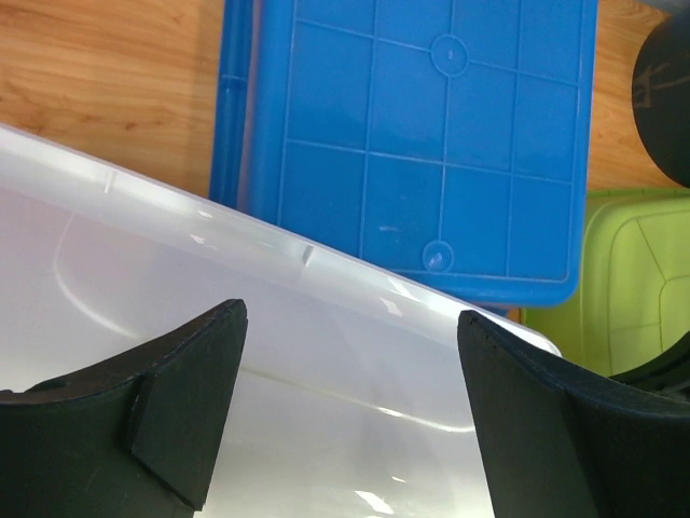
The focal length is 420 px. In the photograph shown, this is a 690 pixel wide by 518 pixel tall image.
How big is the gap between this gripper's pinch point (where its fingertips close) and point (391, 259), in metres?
0.130

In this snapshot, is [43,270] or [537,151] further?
[537,151]

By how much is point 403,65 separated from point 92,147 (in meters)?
0.252

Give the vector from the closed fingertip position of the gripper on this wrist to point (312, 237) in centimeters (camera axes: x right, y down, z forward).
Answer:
(-2.4, -3.4, 11.2)

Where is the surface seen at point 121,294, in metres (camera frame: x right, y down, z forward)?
(-0.119, 0.016, 0.215)

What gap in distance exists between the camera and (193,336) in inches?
4.26

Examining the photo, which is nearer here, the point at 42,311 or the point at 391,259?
the point at 42,311

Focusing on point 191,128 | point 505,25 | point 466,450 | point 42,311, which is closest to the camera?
point 42,311

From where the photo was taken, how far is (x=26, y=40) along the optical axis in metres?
0.321

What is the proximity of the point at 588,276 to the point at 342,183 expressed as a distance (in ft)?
0.861

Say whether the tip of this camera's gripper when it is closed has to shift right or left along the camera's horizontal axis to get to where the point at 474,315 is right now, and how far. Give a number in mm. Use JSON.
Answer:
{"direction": "right", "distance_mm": 40}

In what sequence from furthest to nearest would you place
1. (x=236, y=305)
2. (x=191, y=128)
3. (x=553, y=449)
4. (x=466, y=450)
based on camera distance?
(x=191, y=128) > (x=466, y=450) > (x=236, y=305) > (x=553, y=449)

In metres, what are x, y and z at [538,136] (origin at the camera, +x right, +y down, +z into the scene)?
(0.138, -0.093, 0.308)

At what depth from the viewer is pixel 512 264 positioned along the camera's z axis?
300mm

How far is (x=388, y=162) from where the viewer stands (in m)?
0.276

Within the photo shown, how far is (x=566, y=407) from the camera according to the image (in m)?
0.073

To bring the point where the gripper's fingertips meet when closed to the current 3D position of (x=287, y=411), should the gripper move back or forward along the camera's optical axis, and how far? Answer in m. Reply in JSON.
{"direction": "forward", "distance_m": 0.082}

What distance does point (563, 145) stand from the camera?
31.4 centimetres

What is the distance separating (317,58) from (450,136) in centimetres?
10.1

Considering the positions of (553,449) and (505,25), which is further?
(505,25)

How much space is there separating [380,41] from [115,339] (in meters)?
0.239

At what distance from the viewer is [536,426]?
8.4 cm

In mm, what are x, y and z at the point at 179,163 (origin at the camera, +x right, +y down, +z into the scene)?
(-145, -83, 352)

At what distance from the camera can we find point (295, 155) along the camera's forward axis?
259 millimetres

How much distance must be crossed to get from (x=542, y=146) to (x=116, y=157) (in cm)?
33.3

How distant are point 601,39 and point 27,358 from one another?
60.7 centimetres

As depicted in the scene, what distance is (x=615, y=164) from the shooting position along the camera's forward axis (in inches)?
19.11
